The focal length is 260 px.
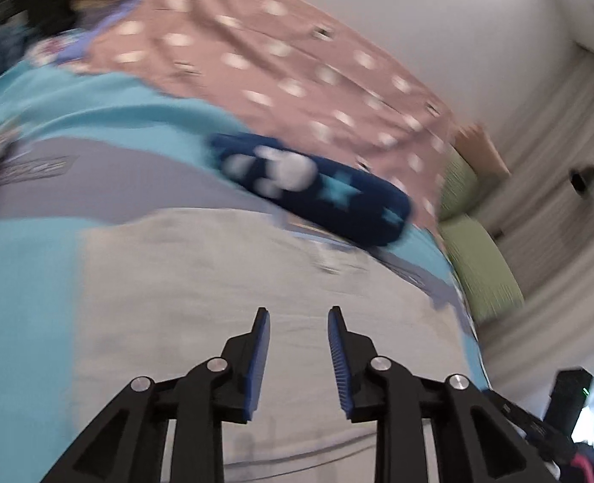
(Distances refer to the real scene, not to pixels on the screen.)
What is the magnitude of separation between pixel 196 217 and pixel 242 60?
26.40 inches

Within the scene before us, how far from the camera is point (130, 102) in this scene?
13.51 inches

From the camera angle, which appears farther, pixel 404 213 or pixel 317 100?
pixel 317 100

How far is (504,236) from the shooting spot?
1.084 meters

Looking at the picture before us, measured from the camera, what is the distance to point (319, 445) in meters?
0.155

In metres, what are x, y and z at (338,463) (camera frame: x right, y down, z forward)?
(0.032, 0.174, 0.149)

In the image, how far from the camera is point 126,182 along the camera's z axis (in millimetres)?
237

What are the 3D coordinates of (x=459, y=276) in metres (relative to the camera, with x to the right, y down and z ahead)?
(0.725, 0.150, 0.999)

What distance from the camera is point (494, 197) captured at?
3.893 ft

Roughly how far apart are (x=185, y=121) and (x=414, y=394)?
0.501 metres

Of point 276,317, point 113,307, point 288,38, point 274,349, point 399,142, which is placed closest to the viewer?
point 113,307

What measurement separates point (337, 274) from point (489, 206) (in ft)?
4.652

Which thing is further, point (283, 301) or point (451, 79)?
point (451, 79)

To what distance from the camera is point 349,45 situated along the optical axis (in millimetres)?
779

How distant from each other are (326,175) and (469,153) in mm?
1162

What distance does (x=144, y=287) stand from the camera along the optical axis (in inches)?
6.50

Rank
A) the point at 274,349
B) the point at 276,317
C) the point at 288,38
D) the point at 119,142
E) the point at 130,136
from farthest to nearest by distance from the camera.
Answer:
the point at 288,38 → the point at 130,136 → the point at 119,142 → the point at 276,317 → the point at 274,349

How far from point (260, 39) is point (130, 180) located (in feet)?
2.412

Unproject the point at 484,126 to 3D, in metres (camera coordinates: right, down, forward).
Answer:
(0.921, -0.576, 0.955)

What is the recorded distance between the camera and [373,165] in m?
0.847

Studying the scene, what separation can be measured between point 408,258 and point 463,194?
0.946m

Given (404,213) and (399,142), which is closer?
(404,213)

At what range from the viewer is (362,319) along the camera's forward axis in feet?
0.915
